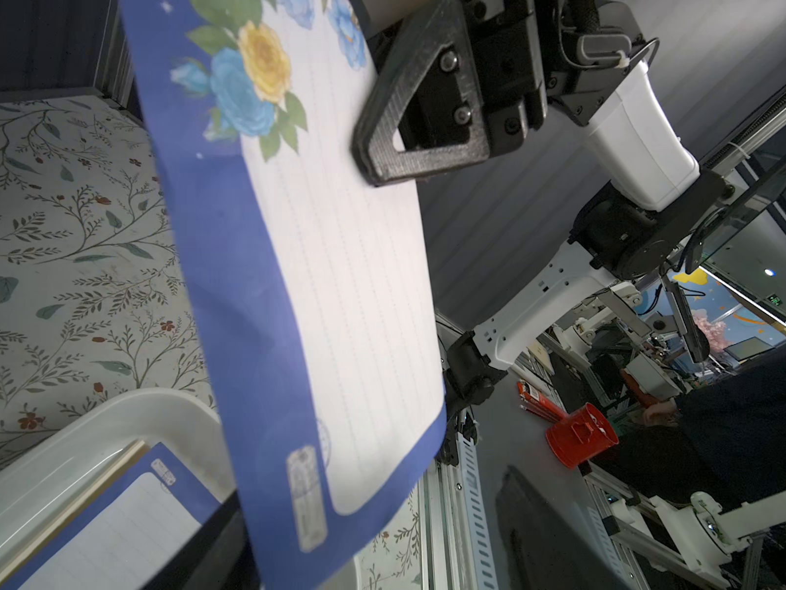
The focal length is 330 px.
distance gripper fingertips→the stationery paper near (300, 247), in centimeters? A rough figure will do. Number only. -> 7
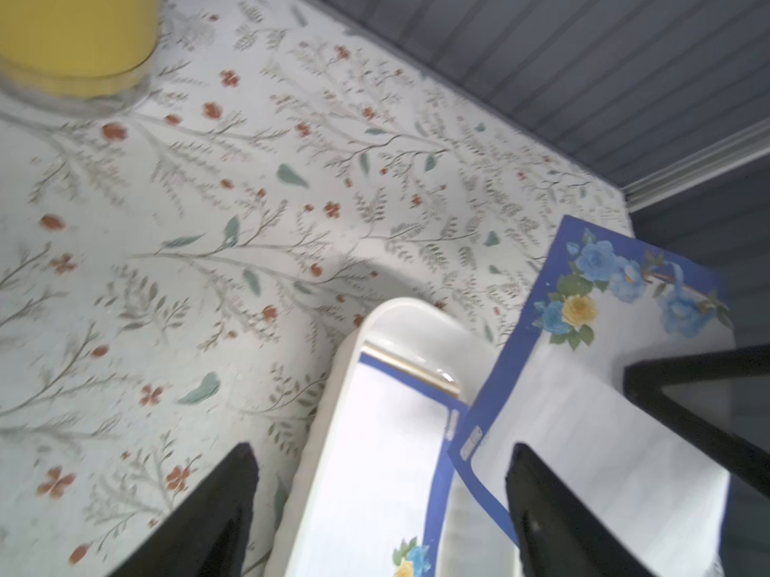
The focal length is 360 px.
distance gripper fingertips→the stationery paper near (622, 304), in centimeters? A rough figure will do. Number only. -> 14
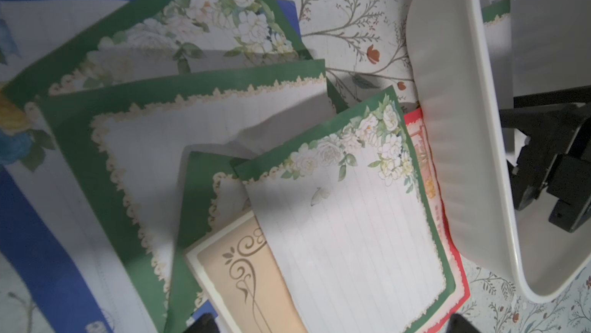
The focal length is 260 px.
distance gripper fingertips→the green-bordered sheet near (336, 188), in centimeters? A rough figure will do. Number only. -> 7
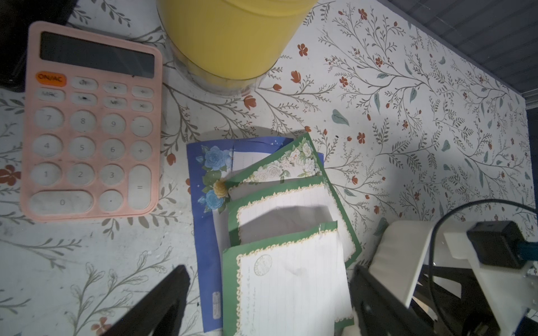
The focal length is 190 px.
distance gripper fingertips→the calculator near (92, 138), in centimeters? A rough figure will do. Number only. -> 16
